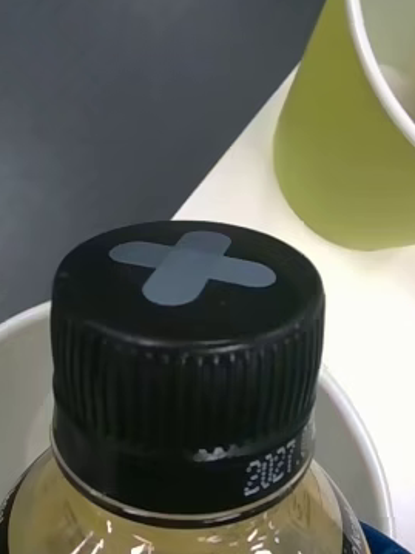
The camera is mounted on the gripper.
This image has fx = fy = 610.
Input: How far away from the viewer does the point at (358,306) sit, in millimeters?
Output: roughly 496 millimeters
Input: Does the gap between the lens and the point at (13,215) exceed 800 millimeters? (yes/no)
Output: yes
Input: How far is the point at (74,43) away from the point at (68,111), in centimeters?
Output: roughly 13.4 centimeters
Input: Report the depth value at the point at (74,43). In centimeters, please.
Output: roughly 113.7 centimeters
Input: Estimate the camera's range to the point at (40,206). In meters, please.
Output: roughly 1.078 meters
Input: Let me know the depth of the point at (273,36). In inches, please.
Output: roughly 47.5 inches
